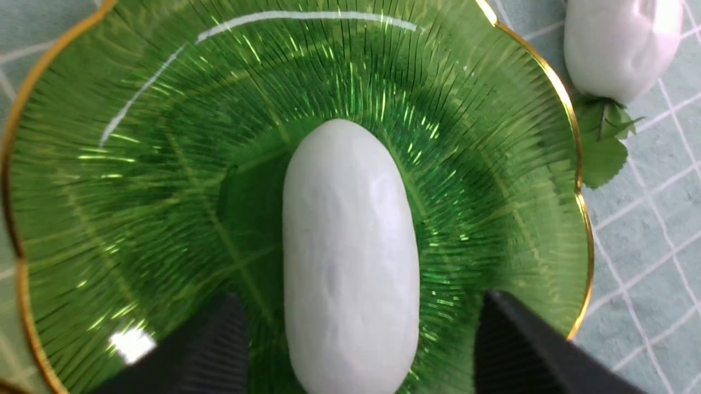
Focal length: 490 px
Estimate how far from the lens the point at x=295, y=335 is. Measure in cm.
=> 18.8 cm
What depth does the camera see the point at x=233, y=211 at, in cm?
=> 22.5 cm
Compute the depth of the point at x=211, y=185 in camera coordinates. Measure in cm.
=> 22.2 cm
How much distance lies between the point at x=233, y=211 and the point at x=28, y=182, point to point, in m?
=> 0.080 m
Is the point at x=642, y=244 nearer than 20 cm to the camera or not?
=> nope
